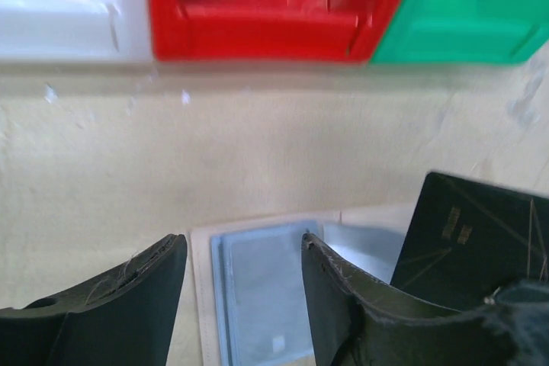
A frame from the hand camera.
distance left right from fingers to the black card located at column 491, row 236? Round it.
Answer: 10 centimeters right
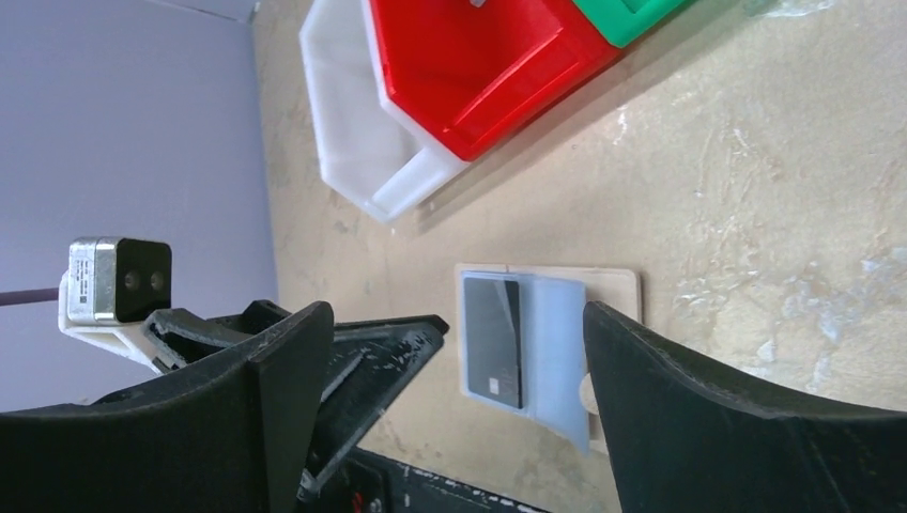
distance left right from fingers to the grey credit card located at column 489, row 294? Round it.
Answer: 2 centimeters right
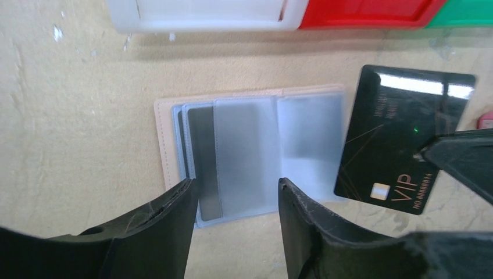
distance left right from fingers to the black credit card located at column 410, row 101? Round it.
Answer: 10 centimeters right
